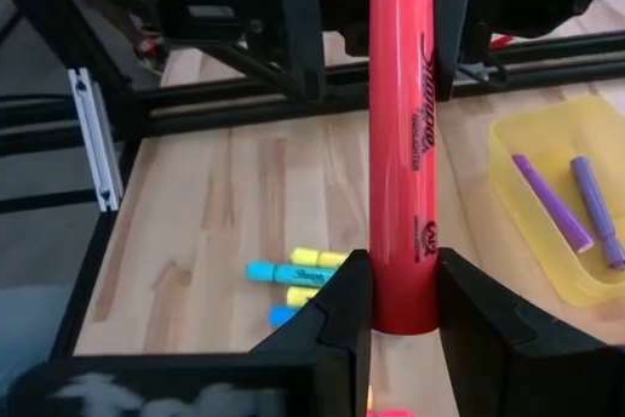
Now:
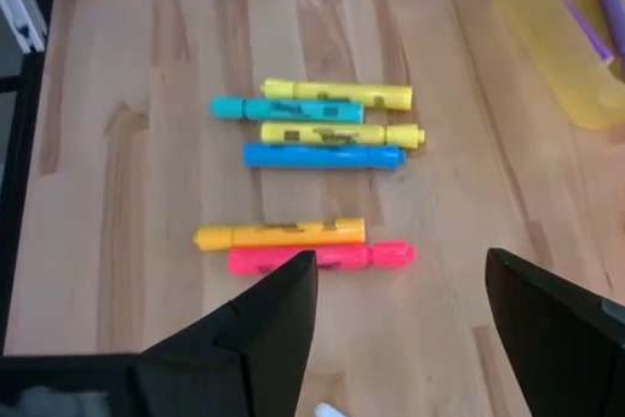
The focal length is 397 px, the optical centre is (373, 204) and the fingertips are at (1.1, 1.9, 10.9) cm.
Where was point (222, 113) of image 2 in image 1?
[255, 276]
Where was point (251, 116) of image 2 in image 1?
[279, 280]
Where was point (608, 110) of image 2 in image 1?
[586, 294]
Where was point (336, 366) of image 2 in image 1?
out of view
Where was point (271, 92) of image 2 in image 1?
[298, 260]
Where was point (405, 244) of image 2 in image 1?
[407, 413]
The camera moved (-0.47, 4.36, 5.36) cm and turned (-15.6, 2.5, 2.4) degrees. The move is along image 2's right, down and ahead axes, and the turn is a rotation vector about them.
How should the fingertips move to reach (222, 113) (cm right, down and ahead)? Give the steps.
Same point in image 1: (255, 276)
Lens distortion: small
Without the rotation = (255, 276) rotated by (15.6, -2.5, -2.4) degrees = (238, 173)
Parallax in y = 173 - 113 = 60 px
Pixels from centre = 173 - 204 = -31 px
Depth = (focal length * move down - pixels from centre * move ahead) / parallax = (397 * 4.36 - (-31) * 5.36) / 60 = (1730.92 - (-166.16)) / 60 = 1897.08 / 60 = 31.6 cm
Right of the camera = (x - centre x) * depth / focal length = (222 - 373) * 31.6 / 397 = -12.0 cm
Down from the camera = (y - centre y) * depth / focal length = (113 - 204) * 31.6 / 397 = -7.2 cm
Offset = (right, down, depth) - fingertips = (-12.0, -7.2, 31.6) - (1.1, 1.9, 10.9) = (-13.1, -9.1, 20.7) cm
Between the fingers? no
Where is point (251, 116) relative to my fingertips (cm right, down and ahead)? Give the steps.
Same point in image 1: (279, 280)
Lens distortion: small
Without the rotation = (279, 280) rotated by (15.6, -2.5, -2.4) degrees = (263, 175)
Parallax in y = 175 - 116 = 59 px
Pixels from centre = 175 - 204 = -29 px
Depth = (focal length * move down - pixels from centre * move ahead) / parallax = (397 * 4.36 - (-29) * 5.36) / 59 = (1730.92 - (-155.44)) / 59 = 1886.36 / 59 = 32.0 cm
Right of the camera = (x - centre x) * depth / focal length = (251 - 373) * 32.0 / 397 = -9.8 cm
Down from the camera = (y - centre y) * depth / focal length = (116 - 204) * 32.0 / 397 = -7.1 cm
Offset = (right, down, depth) - fingertips = (-9.8, -7.1, 32.0) - (1.1, 1.9, 10.9) = (-10.9, -9.0, 21.1) cm
Between the fingers? no
